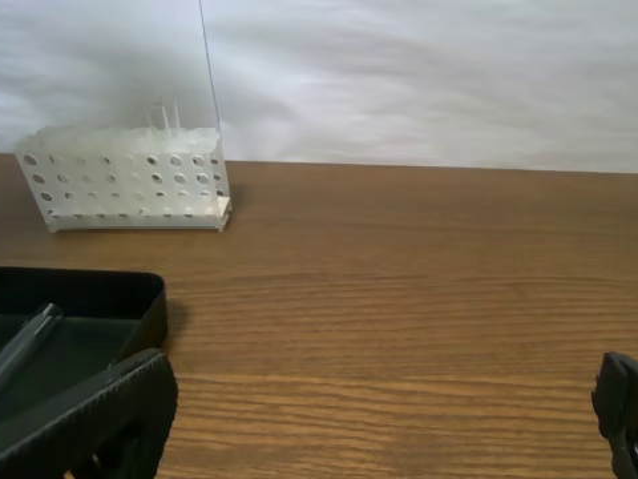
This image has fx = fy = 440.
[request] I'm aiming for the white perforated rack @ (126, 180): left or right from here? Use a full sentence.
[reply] The side of the gripper that the white perforated rack @ (126, 180) is on is the left.
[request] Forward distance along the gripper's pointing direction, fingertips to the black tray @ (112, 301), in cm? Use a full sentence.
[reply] In the pointing direction, the distance still to close between the jaws and the black tray @ (112, 301) is 19.5 cm.
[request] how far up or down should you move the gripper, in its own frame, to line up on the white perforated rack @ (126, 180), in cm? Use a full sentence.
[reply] In the end effector's frame, the vertical correction needed to align with the white perforated rack @ (126, 180) is 7.5 cm down.
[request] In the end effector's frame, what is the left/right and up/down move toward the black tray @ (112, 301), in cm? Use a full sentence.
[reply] The in-plane displacement from the gripper axis to the black tray @ (112, 301) amounts to 21.3 cm left and 12.3 cm down.
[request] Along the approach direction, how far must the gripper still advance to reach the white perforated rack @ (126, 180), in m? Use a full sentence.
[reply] The fingertips would draw even with the white perforated rack @ (126, 180) after a forward move of 0.332 m.
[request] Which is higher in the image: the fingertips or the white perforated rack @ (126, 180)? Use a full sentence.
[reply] The white perforated rack @ (126, 180) is higher in the image.
